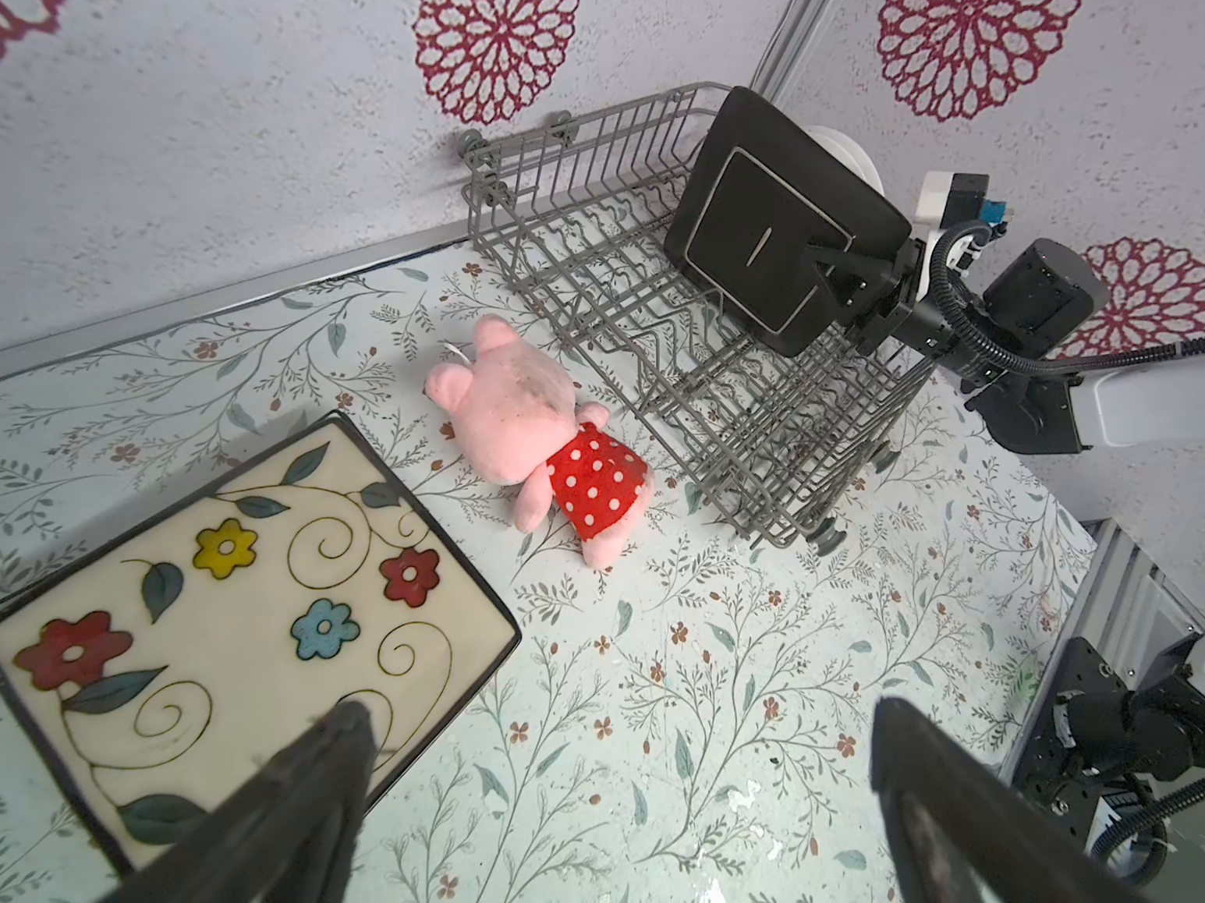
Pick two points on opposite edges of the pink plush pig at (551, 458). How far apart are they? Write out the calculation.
Physical span: about 18.7 cm
Opposite edges: (448, 362), (631, 532)
Span in pixels = sqrt((631 - 448)^2 + (532 - 362)^2) = 250 px
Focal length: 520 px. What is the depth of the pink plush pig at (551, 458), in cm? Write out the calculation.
Depth = focal length * physical span / span in pixels = 520 * 18.7 / 250 = 38.9 cm
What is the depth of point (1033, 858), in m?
0.059
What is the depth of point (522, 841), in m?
0.349
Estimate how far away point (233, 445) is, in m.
0.401
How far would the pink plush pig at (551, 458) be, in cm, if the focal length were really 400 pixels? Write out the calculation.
Depth = focal length * physical span / span in pixels = 400 * 18.7 / 250 = 29.9 cm
